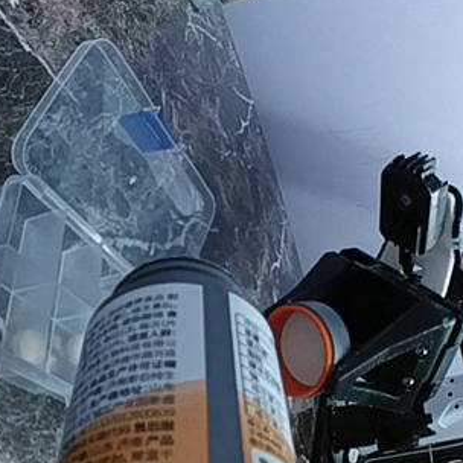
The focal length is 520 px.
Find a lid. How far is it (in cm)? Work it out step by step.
Position in the image: (98, 143)
Opposite edges: (78, 217), (162, 124)
Apparent span = sqrt((162 - 78)**2 + (217 - 124)**2) = 125 px
Actual span ~ 5.7 cm
Distance = focal length * actual span / apparent span = 520 * 5.7 / 125 = 23.7 cm
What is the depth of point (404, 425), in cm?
58.3
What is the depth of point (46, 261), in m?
0.200
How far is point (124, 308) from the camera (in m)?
0.125
